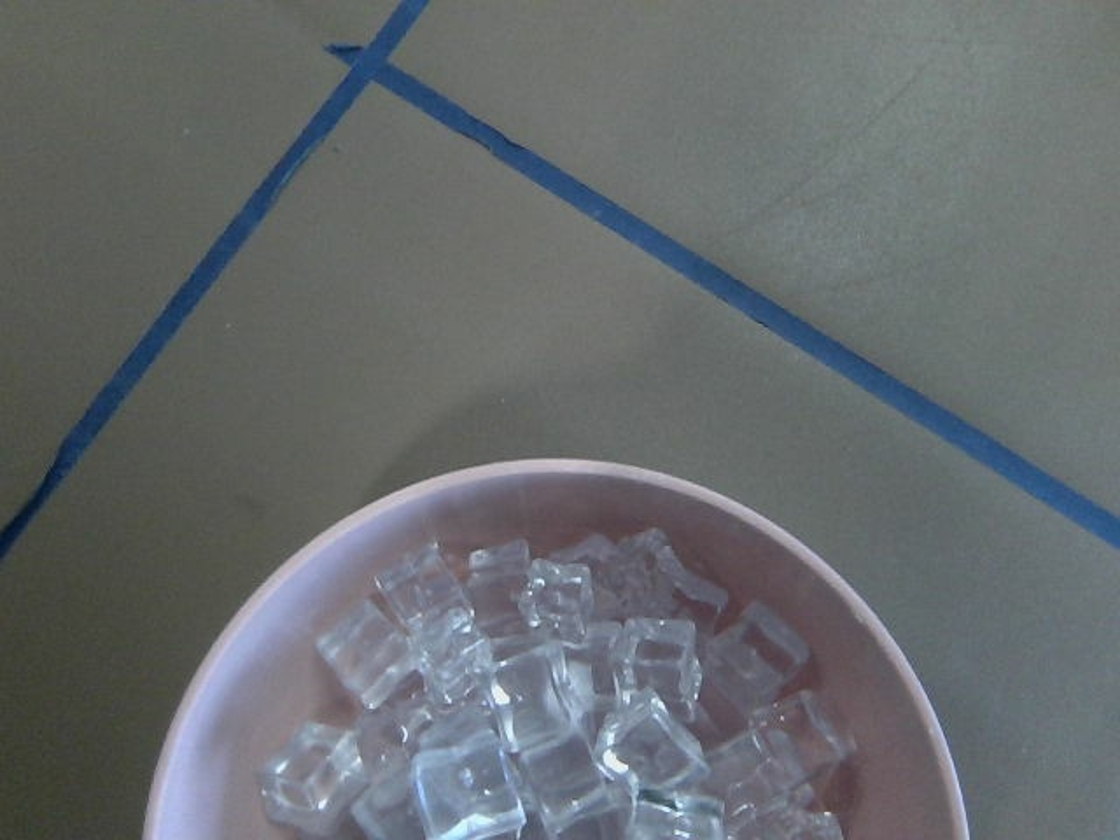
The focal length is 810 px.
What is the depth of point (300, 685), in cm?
24.7
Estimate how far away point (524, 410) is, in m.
0.310
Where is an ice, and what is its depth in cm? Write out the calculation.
Pixel: (312, 779)
Edge pixels: (283, 747), (345, 809)
Size in the image = √((345 − 283)² + (809 − 747)²) = 88 px
True size ≈ 2.6 cm
Distance from the camera = focal length × true size ÷ size in the image = 810 × 2.6 ÷ 88 = 23.9 cm
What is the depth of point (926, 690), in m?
0.294
